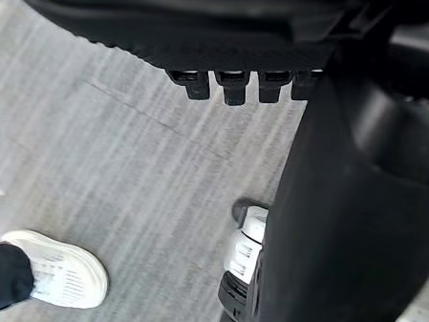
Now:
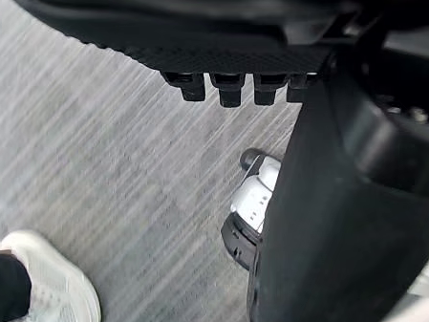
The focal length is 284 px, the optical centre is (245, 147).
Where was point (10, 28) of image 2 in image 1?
[42, 152]
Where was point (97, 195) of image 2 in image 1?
[172, 315]
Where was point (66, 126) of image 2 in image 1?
[122, 245]
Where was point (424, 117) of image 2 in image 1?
on the gripper
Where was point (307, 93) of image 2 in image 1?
on the gripper
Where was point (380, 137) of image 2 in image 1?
moved
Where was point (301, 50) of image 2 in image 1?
on the gripper
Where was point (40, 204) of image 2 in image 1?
out of view
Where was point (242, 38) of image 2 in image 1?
on the gripper
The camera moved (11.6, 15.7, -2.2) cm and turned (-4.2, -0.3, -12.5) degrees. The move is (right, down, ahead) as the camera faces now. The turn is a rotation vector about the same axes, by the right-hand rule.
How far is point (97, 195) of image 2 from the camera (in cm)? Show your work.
Same point in image 1: (172, 315)
Lens distortion: small
With the camera's turn undone = (172, 315) rotated by (4.2, 0.3, 12.5) degrees = (145, 269)
Shift in y = 269 - 195 = 74 px
Pixels from centre = 269 - 147 = 122 px
Depth = (focal length · move down - pixels from centre · move ahead) / shift = (284 · 15.7 - 122 · (-2.2)) / 74 = (4458.8 - (-268.4)) / 74 = 4727.2 / 74 = 63.9 cm
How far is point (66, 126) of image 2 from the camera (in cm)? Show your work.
Same point in image 1: (122, 245)
Lens distortion: small
With the camera's turn undone = (122, 245) rotated by (4.2, 0.3, 12.5) degrees = (110, 194)
Shift in y = 194 - 126 = 68 px
Pixels from centre = 194 - 147 = 47 px
Depth = (focal length · move down - pixels from centre · move ahead) / shift = (284 · 15.7 - 47 · (-2.2)) / 68 = (4458.8 - (-103.4)) / 68 = 4562.2 / 68 = 67.1 cm
